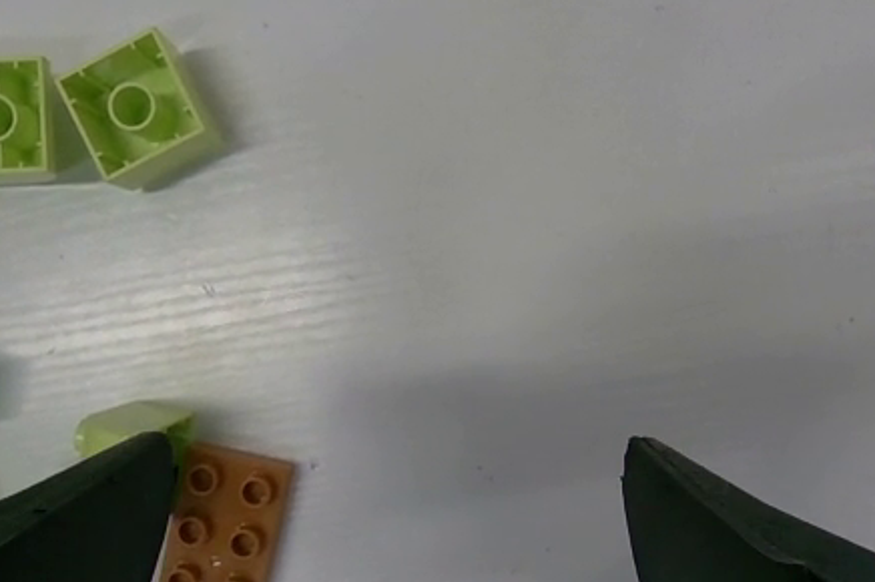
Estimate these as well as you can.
To move the orange-brown lego at 231,510 toward the frame edge it is already nearest, should the wrist yaw right or left? Right
Which side of the orange-brown lego at 231,510 would you tap to send it away from the middle of the picture, right or left? Right
